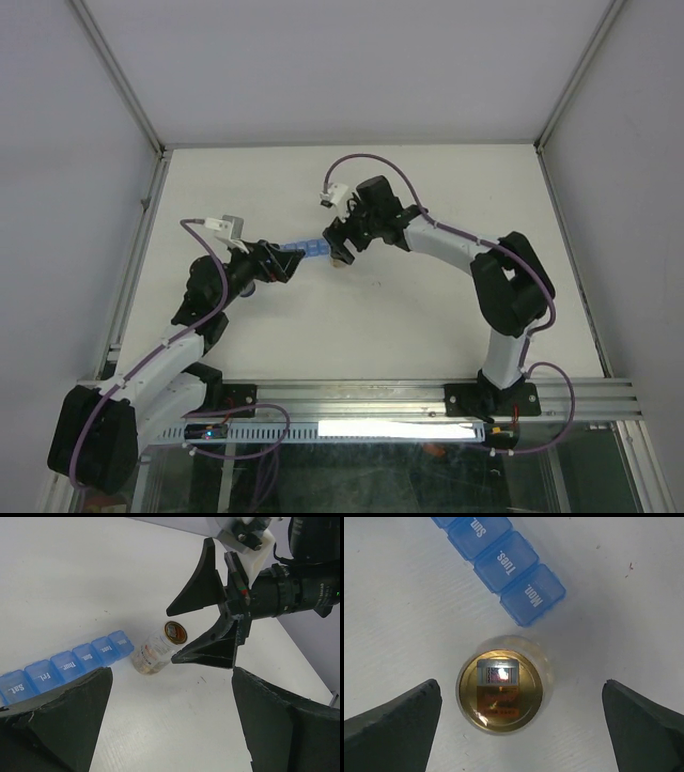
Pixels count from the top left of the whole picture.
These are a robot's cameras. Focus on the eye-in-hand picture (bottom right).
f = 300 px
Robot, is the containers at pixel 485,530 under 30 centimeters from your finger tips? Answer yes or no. Yes
